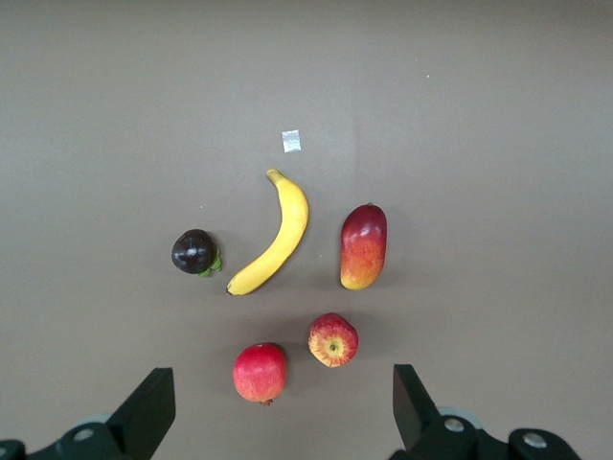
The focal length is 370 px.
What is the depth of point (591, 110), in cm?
53.0
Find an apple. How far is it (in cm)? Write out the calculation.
Location: (332, 337)
Opposite edges: (313, 321), (351, 358)
Apparent span = sqrt((351 - 313)**2 + (358 - 321)**2) = 53 px
Real span ~ 7.2 cm
Distance = focal length * real span / apparent span = 370 * 7.2 / 53 = 50.3 cm
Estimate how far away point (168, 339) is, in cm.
57.0
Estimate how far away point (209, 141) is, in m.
0.54
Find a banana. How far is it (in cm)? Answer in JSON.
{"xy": [256, 273], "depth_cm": 52.5}
